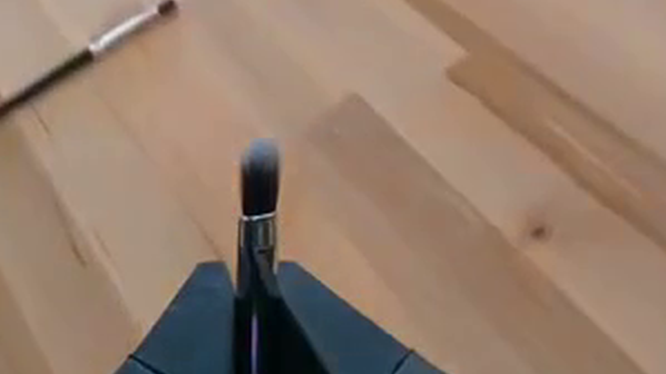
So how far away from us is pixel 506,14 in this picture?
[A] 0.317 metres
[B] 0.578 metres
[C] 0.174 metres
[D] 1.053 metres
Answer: A
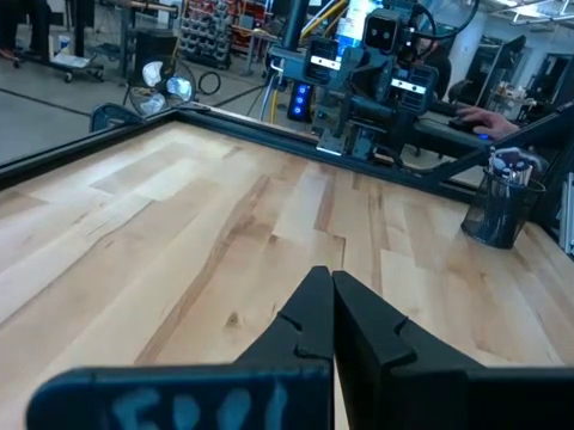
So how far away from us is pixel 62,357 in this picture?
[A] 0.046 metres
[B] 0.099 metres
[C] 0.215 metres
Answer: C
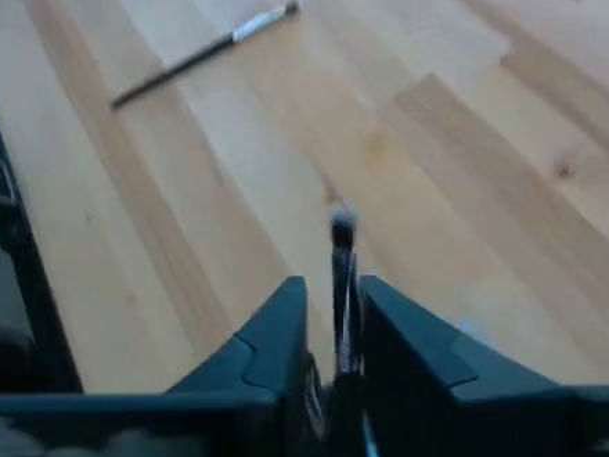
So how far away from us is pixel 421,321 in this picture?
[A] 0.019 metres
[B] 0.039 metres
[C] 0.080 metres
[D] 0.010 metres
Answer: C
